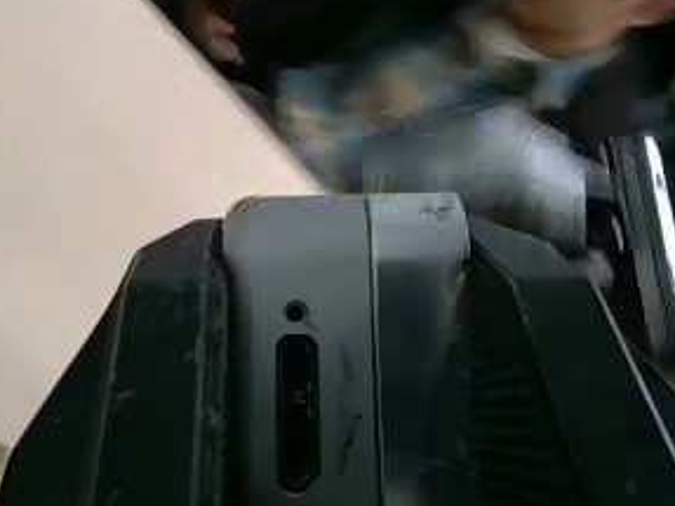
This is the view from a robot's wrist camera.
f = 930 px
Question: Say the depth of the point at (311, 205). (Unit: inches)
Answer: 3.6 in

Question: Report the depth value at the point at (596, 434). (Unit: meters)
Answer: 0.066 m

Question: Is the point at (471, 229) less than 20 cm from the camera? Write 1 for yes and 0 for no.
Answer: 1

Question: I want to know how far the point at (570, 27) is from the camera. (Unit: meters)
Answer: 1.072 m

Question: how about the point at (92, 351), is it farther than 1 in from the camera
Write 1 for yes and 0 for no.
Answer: 1

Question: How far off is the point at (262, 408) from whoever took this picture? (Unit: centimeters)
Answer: 8.4 cm

